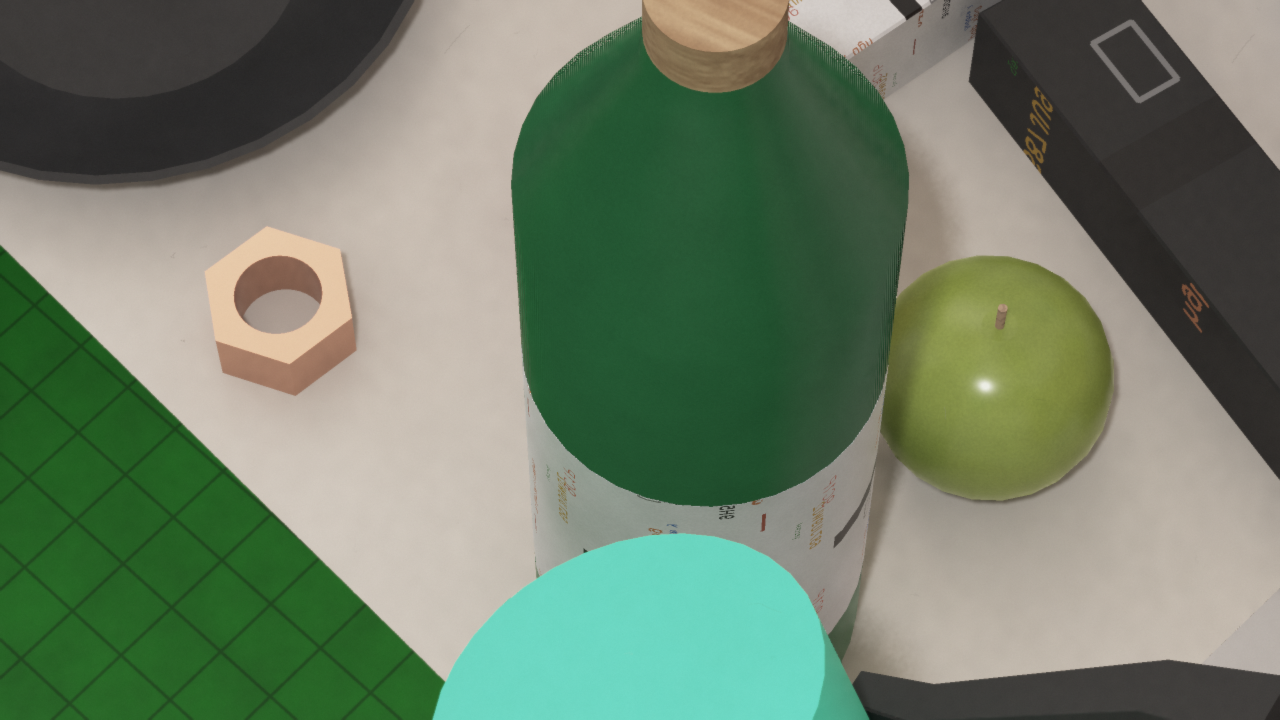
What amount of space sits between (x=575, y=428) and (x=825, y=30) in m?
0.24

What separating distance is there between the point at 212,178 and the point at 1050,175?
0.24 meters

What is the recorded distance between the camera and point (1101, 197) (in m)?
1.07

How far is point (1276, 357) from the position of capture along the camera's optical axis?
1036 millimetres

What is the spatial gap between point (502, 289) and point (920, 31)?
14.2 centimetres

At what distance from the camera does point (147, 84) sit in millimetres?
1117

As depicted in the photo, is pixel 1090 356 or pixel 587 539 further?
pixel 1090 356

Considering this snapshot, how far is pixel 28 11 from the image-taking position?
1128 mm

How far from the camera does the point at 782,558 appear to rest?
927mm

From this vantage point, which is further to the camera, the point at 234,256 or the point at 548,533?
the point at 234,256

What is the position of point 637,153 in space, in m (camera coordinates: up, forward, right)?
(0.043, 0.797, -0.001)

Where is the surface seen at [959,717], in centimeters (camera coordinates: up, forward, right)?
(-6.6, 70.2, 5.9)

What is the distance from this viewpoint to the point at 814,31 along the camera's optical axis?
1.08 metres

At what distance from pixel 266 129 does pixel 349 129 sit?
0.04 m

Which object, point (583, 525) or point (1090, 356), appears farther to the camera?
point (1090, 356)

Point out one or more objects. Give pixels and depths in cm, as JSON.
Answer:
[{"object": "bottle", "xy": [709, 292], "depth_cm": 81.0}]

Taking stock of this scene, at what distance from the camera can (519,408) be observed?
107.3 cm

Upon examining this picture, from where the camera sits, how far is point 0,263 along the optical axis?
83.53 inches
